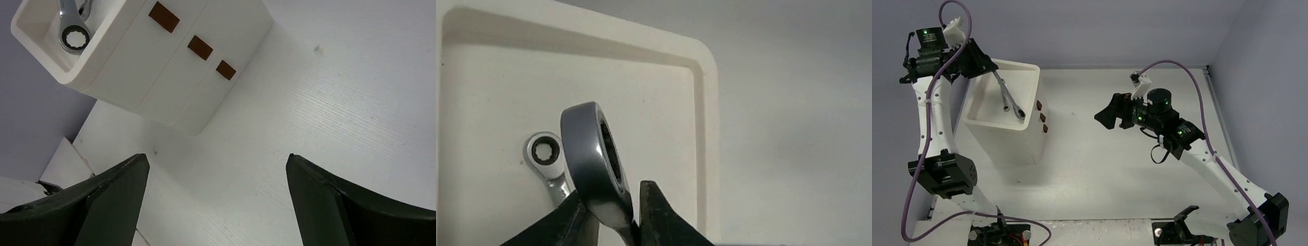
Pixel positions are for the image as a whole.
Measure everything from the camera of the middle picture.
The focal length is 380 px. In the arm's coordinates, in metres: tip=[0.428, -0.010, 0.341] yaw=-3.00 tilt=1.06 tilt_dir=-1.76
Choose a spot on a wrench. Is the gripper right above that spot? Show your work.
Wrench: at (599, 164)
Where the gripper would land: (551, 185)
Gap right in the picture ≈ -0.026 m (measured parallel to the ground, though from here the point appears right of the landing spot)
Gap up in the picture ≈ 0.008 m
Picture right, in the arm's axes = (cos(yaw), sin(yaw)) = (cos(-3.00), sin(-3.00)) = (-0.990, -0.141)
Picture up, in the arm's axes = (-sin(yaw), cos(yaw)) = (0.141, -0.990)
Move = gap right · picture right + gap up · picture up = -0.026 · (-0.990, -0.141) + 0.008 · (0.141, -0.990) = (0.027, -0.004) m
Goal = tip + move = (0.428, -0.010) + (0.027, -0.004) = (0.455, -0.014) m
Length of the move = √(0.027² + (-0.004)²) = 0.027 m
Lined up (within 0.02 m)? 0.027 ≥ 0.02, so no
